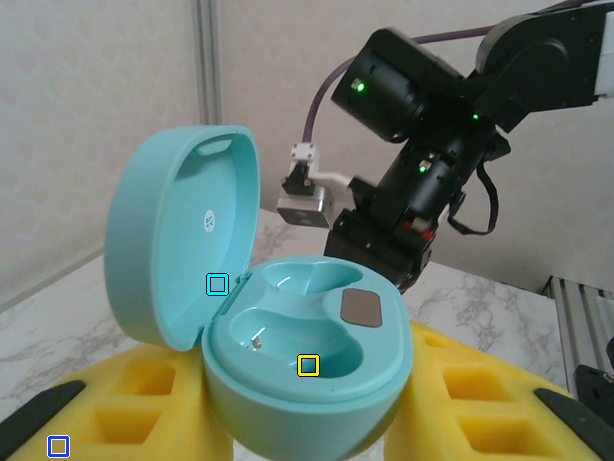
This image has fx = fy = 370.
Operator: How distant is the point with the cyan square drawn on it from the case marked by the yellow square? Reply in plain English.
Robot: That's roughly 3cm.
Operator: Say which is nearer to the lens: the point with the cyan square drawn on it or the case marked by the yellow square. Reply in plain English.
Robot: The case marked by the yellow square is closest.
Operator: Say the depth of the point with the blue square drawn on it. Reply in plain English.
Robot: The point with the blue square drawn on it sits about 5cm away.
